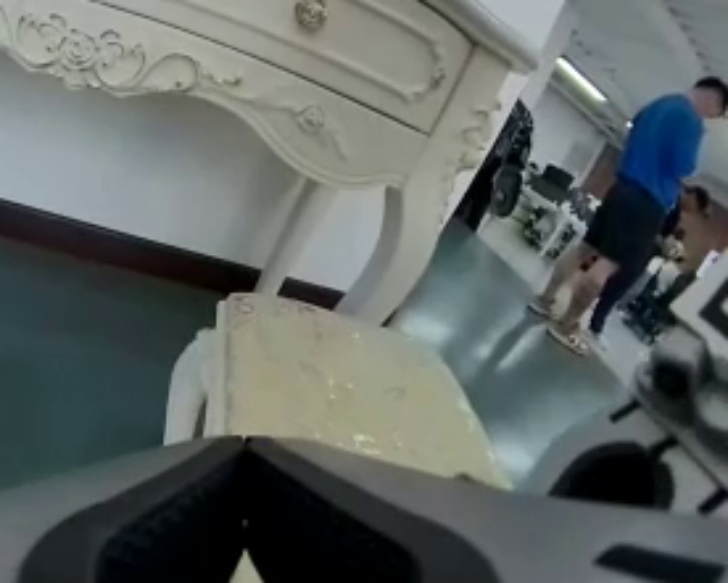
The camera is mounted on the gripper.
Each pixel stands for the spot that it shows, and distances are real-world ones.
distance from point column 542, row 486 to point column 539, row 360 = 86.0 centimeters
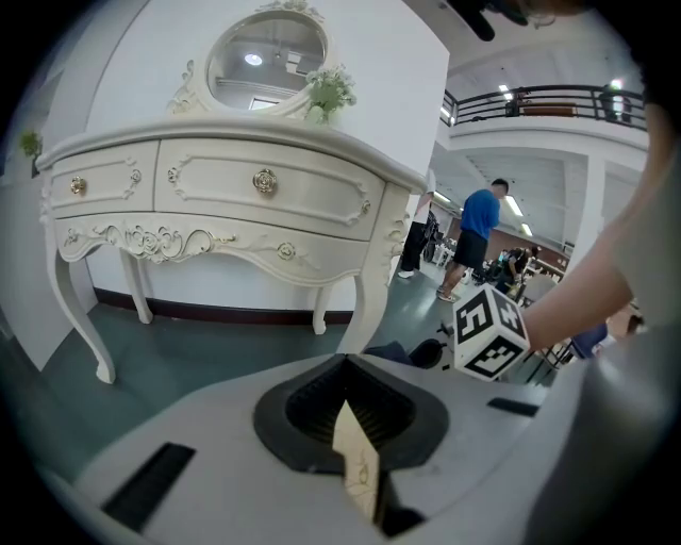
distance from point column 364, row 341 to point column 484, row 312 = 33.8 centimeters
